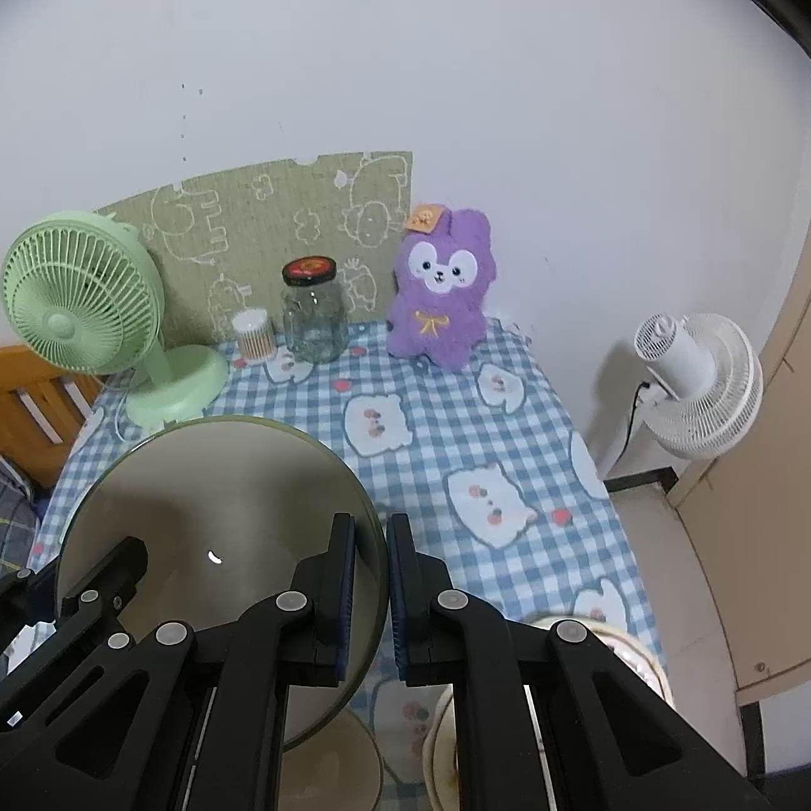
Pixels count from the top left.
A list of the two items meant to run from right to left was accidentally written left to right. Which item heads that mistaken list, the jar or the white fan at (677,415)?

the jar

Should the photographer's focus distance for the jar be set nearer or farther compared with that for the green fan at (81,288)?

farther

To focus on the jar instead of the green fan at (81,288), should a photographer set the lens nearer or farther?

farther

Sweeping the jar closer to the white fan at (677,415): fingers go on which side of the jar, left or right, in the camera view?

left

When the purple plush and the green fan at (81,288) are slid together sideways, which edge of the green fan at (81,288) makes contact, left or right?

right

Picture this frame reflected across its horizontal center line. On which side of the purple plush, right or left, does the green fan at (81,288) land?

left

